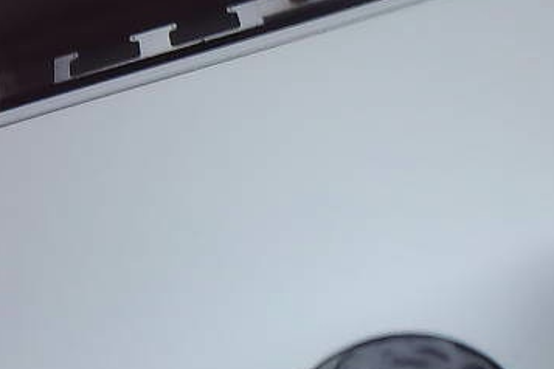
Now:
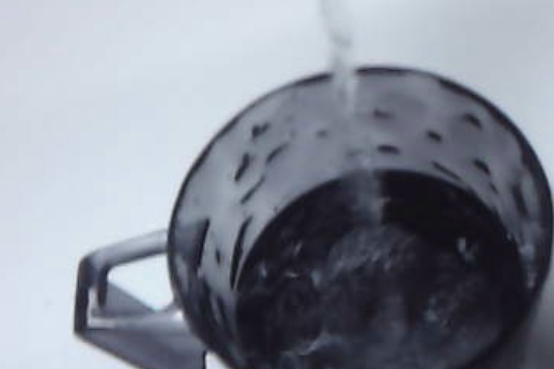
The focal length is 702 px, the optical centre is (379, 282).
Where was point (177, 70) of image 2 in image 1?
[240, 303]
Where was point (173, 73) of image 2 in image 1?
[237, 305]
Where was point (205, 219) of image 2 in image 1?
out of view
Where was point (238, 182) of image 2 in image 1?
out of view
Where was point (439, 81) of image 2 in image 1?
[457, 345]
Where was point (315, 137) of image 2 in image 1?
out of view
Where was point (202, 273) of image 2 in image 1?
out of view
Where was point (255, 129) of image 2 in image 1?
out of view
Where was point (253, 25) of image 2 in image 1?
[302, 264]
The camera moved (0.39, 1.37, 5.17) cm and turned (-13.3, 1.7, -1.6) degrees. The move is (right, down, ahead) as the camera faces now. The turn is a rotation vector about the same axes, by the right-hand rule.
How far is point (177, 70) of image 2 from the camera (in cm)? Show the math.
Same point in image 1: (240, 303)
Lens distortion: small
With the camera's turn undone = (240, 303) rotated by (13.3, -1.7, 1.6) degrees = (217, 133)
Parallax in y = 133 - 70 = 63 px
Pixels from centre = 133 - 282 = -149 px
Depth = (focal length * move down - pixels from centre * move ahead) / parallax = (702 * 1.37 - (-149) * 5.17) / 63 = (961.74 - (-770.33)) / 63 = 1732.07 / 63 = 27.5 cm
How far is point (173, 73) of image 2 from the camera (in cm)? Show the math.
Same point in image 1: (237, 305)
Lens distortion: small
With the camera's turn undone = (237, 305) rotated by (13.3, -1.7, 1.6) degrees = (214, 135)
Parallax in y = 135 - 73 = 62 px
Pixels from centre = 135 - 282 = -147 px
Depth = (focal length * move down - pixels from centre * move ahead) / parallax = (702 * 1.37 - (-147) * 5.17) / 62 = (961.74 - (-759.99)) / 62 = 1721.73 / 62 = 27.8 cm
